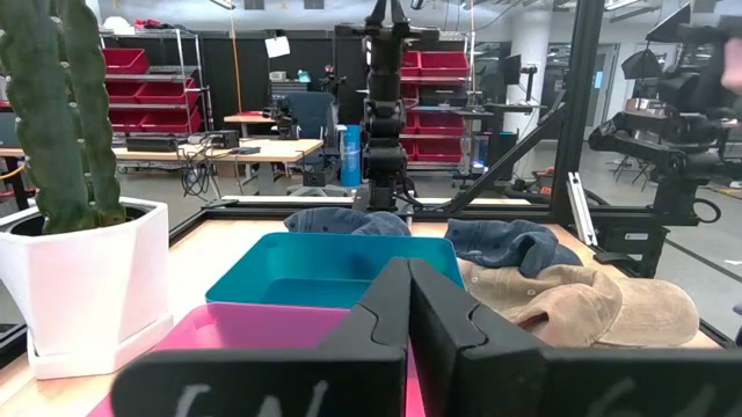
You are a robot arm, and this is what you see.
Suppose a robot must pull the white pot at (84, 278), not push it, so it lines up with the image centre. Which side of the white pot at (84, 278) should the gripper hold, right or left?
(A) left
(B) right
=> B
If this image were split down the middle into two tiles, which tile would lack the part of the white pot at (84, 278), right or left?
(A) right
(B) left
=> A
